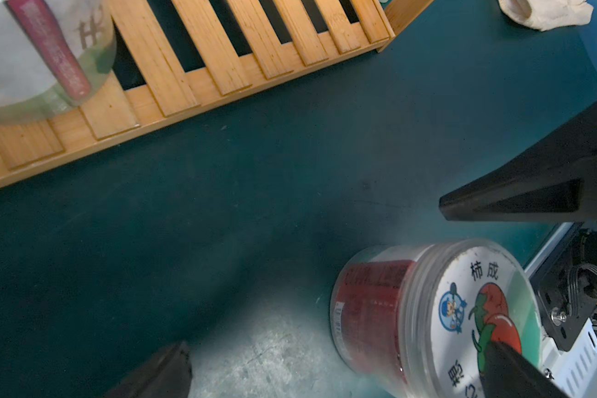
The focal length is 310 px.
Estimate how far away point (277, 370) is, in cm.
17.6
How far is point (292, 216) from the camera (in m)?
0.20
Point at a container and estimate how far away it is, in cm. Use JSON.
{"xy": [422, 304], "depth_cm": 13.6}
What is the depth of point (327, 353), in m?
0.19
